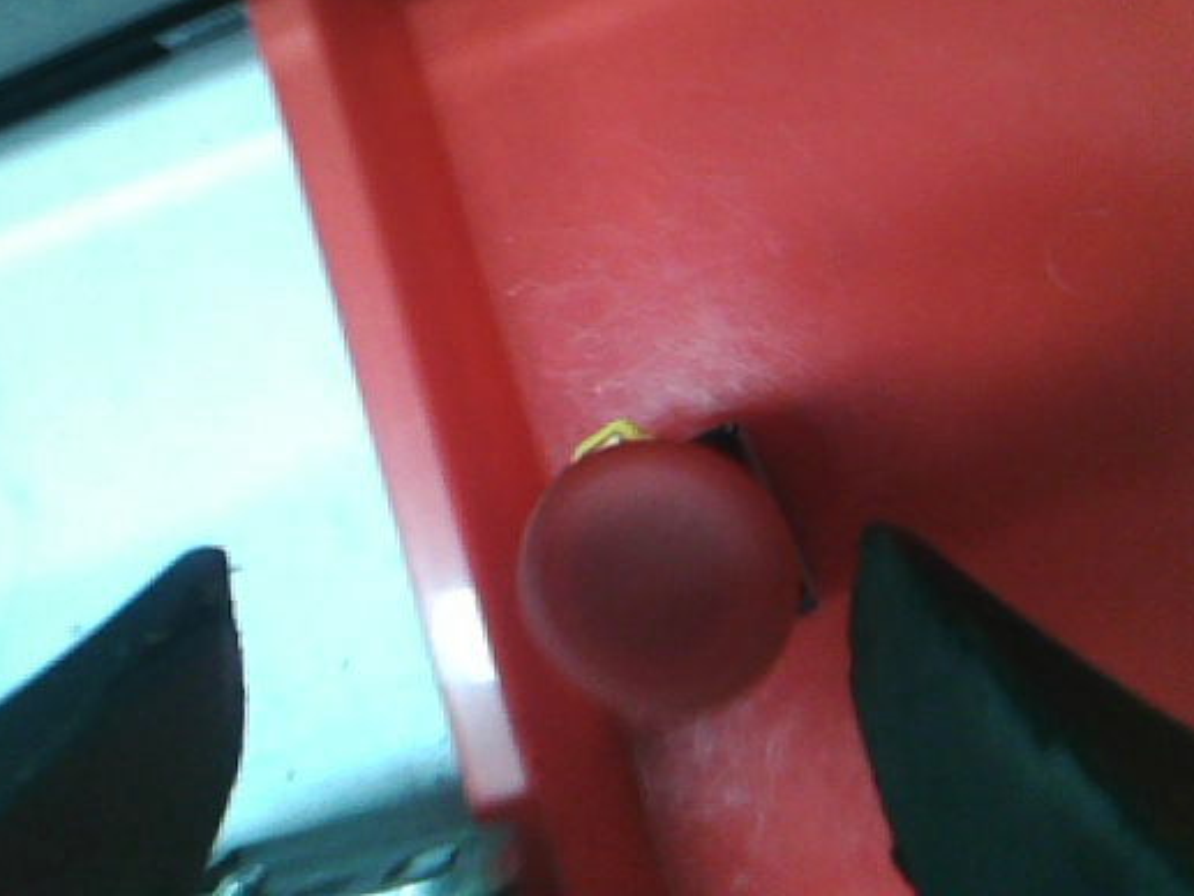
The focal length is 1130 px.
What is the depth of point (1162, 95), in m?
0.213
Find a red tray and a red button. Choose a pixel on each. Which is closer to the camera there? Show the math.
Red tray: pixel (915, 135), depth ~ 22.3 cm
Red button: pixel (654, 576), depth ~ 15.1 cm
Compare the depths: 15.1 < 22.3
Closer: red button
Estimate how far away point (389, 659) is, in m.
0.240
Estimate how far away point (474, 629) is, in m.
0.204
